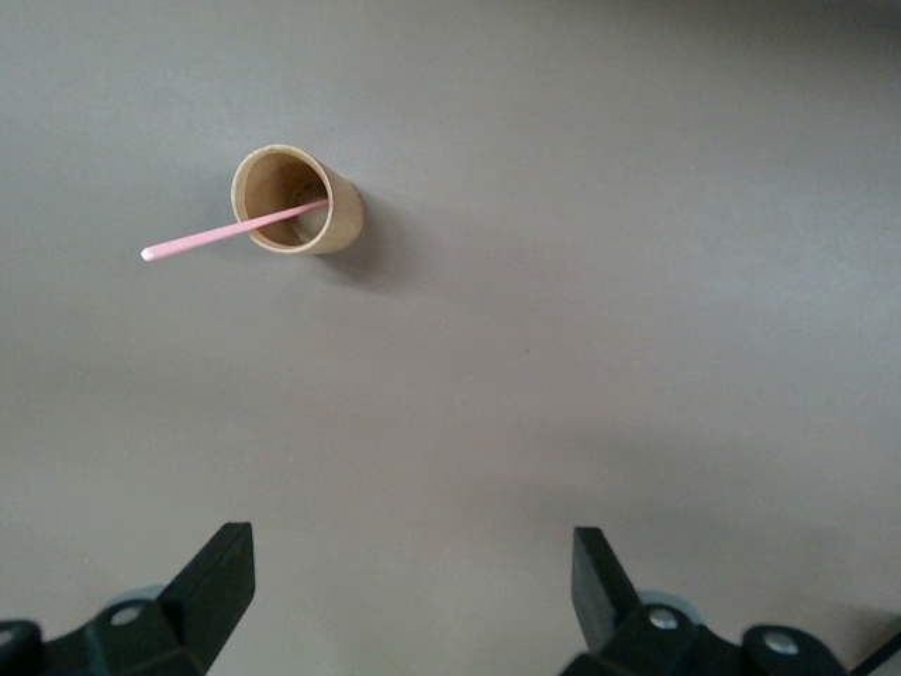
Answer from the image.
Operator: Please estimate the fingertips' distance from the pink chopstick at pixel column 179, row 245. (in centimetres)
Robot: 29.7
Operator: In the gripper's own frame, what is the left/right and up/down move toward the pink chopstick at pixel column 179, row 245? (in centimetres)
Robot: 17.4 left, then 9.9 up
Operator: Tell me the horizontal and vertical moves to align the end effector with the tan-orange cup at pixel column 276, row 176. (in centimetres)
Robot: 14.1 left, then 16.5 up
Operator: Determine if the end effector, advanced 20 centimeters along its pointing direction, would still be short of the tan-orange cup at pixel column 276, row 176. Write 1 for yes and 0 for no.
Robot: 1
